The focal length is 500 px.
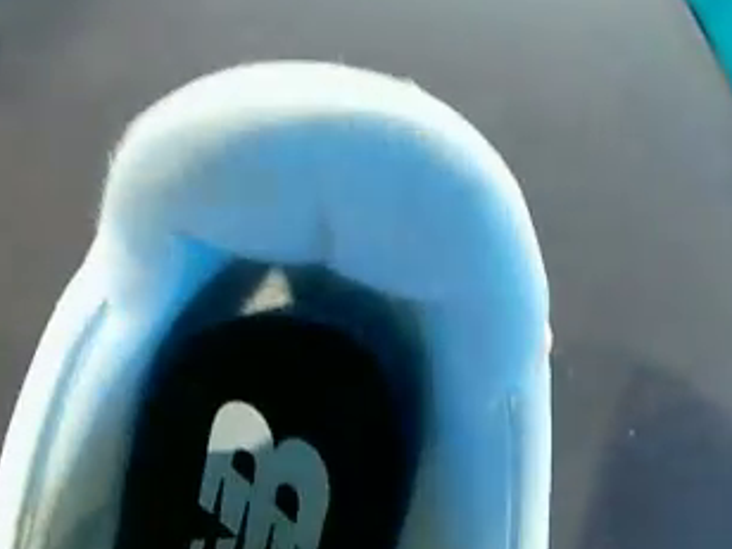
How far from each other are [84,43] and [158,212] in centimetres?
20.6

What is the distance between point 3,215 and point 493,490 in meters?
0.187

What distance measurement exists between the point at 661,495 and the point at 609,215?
116 millimetres

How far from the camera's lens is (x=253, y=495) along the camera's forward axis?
0.310 ft

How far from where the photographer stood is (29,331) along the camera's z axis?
138 mm

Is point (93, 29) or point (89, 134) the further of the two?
point (93, 29)

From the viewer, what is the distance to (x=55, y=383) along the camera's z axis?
58 mm

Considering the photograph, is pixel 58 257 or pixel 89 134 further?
pixel 89 134

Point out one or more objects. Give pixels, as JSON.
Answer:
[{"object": "shoe", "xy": [300, 193]}]

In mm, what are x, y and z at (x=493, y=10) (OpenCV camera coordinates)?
(76, -150, 250)

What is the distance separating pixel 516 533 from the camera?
5.8cm

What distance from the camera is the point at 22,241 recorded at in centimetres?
15.1

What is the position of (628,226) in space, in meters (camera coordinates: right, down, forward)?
(0.118, -0.026, 0.202)

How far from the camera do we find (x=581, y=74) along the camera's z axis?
24.1cm

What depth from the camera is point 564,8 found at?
27.1cm

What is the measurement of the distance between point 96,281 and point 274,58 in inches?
6.78

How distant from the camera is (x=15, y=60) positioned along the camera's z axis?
0.188 m
